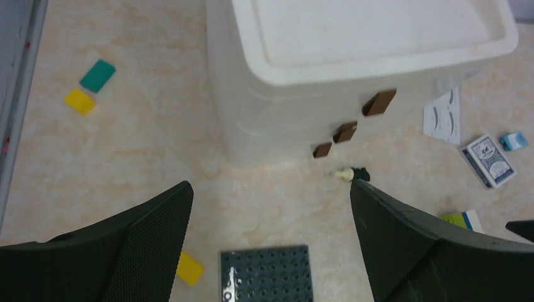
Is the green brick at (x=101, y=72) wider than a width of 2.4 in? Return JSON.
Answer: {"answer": false}
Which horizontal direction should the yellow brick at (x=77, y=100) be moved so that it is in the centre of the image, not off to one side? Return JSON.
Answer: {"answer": "right"}
